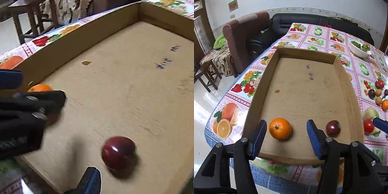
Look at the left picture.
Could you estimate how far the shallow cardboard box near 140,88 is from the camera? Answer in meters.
The depth is 0.232 meters.
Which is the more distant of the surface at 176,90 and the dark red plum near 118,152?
I'd go with the surface at 176,90.
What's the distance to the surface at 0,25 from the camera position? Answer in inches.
Somewhere near 102.1 inches.
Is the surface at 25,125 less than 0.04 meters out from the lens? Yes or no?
no
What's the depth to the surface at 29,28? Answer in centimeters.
Roughly 217.5 centimeters.
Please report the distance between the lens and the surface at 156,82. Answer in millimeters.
237 millimeters.
